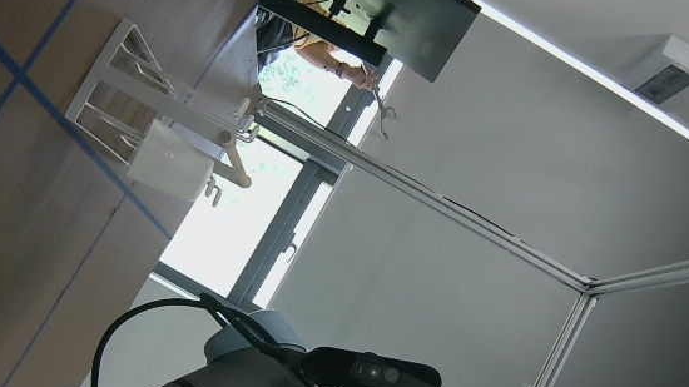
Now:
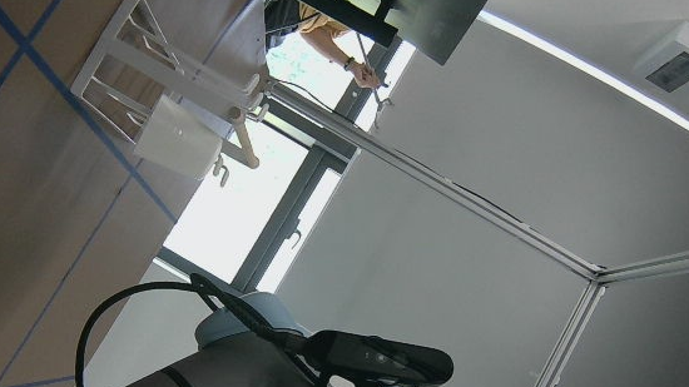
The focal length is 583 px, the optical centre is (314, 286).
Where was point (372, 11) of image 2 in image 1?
[361, 31]
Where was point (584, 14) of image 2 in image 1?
[572, 29]
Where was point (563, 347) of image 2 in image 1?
[555, 359]
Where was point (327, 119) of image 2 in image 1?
[319, 136]
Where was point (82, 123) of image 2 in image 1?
[76, 147]
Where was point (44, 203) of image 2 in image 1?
[39, 225]
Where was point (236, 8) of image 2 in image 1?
[227, 32]
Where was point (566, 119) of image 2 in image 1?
[557, 132]
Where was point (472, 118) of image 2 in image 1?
[464, 132]
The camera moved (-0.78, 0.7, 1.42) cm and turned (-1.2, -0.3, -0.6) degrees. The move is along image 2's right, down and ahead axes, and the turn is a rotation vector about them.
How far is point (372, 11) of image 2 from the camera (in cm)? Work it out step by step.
In image 1: (361, 31)
Lens distortion: small
Corrected for the turn = (361, 31) rotated by (1.2, 0.3, 0.6) degrees = (367, 17)
Parallax in y = 17 − 11 = 6 px, too small to triangulate
Estimated depth ≈ 122.3 cm
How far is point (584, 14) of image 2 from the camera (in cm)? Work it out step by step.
In image 1: (572, 29)
Lens distortion: small
Corrected for the turn = (572, 29) rotated by (1.2, 0.3, 0.6) degrees = (581, 16)
Parallax in x = 581 − 584 = -3 px, too small to triangulate
Estimated depth ≈ 239.6 cm
